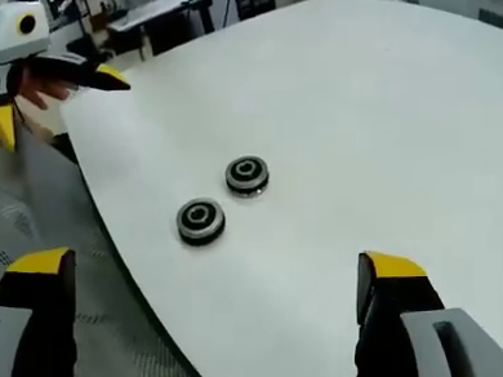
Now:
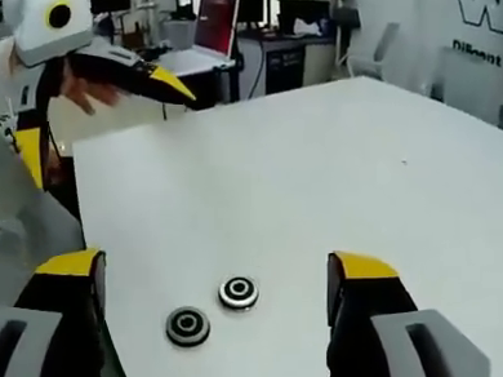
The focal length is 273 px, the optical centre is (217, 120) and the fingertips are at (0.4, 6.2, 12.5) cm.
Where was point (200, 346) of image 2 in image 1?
[216, 240]
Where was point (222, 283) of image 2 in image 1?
[228, 168]
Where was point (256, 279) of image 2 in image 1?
[262, 159]
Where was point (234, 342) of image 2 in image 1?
[253, 228]
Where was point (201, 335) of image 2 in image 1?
[215, 225]
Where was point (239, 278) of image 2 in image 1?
[244, 159]
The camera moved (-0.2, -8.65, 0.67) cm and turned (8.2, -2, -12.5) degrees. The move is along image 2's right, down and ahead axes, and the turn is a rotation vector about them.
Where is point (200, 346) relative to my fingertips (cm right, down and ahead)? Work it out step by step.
In image 1: (216, 240)
Lens distortion: too large to triangulate
Estimated depth ≈ 20.0 cm
Right of the camera ≈ -1.7 cm
Down from the camera ≈ 22.2 cm
Offset = (right, down, depth) − fingertips = (-1.7, 22.2, 20.0) − (0.4, 6.2, 12.5) = (-2.1, 16.0, 7.5) cm
Between the fingers? no
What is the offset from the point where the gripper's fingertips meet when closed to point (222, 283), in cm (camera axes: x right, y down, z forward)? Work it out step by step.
In image 1: (228, 168)
Lens distortion: too large to triangulate
Estimated depth ≈ 25.6 cm
Right of the camera ≈ 0.5 cm
Down from the camera ≈ 17.4 cm
Offset = (right, down, depth) − fingertips = (0.5, 17.4, 25.6) − (0.4, 6.2, 12.5) = (0.1, 11.2, 13.1) cm
Between the fingers? no
